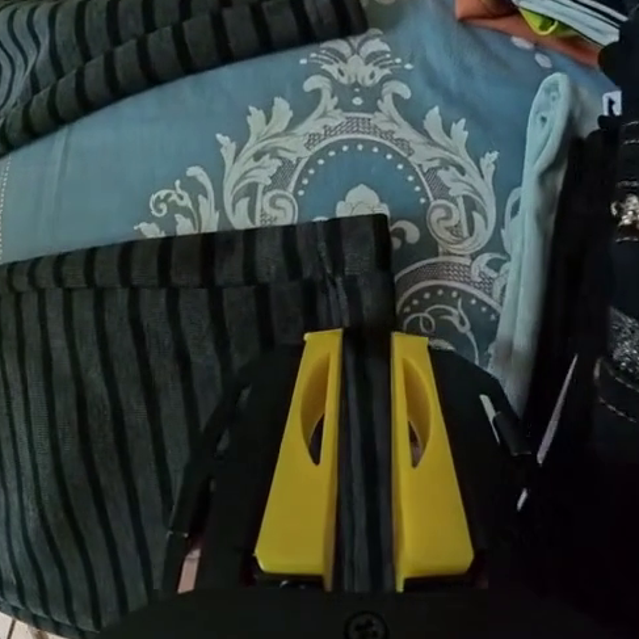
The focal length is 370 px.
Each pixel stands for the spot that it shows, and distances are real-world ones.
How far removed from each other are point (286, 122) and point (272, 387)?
0.143 m

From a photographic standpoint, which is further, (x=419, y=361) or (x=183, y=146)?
(x=183, y=146)

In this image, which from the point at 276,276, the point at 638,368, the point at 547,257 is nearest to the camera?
the point at 638,368

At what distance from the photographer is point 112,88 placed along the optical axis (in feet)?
0.569

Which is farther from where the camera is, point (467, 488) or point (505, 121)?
point (505, 121)

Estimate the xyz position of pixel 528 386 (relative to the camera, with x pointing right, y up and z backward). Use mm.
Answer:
(78, -24, -122)

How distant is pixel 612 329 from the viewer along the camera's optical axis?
0.068 m

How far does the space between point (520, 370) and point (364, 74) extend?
0.168 meters

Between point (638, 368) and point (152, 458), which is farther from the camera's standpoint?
point (152, 458)

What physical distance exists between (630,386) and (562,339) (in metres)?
0.051

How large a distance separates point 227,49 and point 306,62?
44mm

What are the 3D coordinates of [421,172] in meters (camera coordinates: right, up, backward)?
(0.049, 0.073, -0.170)

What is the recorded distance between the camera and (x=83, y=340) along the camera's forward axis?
0.170 m

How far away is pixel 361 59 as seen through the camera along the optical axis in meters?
0.175

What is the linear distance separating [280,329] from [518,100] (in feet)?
0.595

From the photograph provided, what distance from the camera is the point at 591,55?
158 mm

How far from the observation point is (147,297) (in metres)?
0.166

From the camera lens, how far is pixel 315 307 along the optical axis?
16.2cm

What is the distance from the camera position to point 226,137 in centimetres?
17.7

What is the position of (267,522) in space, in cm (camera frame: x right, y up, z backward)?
(-1.1, -3.8, -6.3)

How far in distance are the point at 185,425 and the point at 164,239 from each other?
8.8 cm

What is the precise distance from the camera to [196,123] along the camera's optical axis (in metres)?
0.179

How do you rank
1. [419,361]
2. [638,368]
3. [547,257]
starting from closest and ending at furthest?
[638,368] → [419,361] → [547,257]
